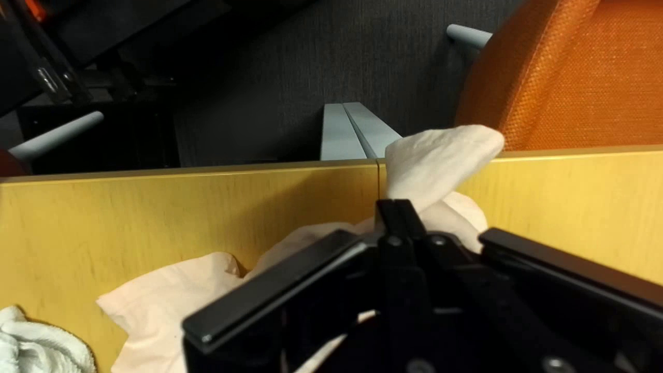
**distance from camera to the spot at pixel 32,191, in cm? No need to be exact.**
I'd estimate 36 centimeters.

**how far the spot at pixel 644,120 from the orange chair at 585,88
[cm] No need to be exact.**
It's about 12 centimeters.

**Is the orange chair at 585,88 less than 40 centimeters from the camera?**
No

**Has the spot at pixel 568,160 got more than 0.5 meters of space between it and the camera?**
No

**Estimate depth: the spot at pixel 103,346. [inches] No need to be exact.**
It's 16 inches away.

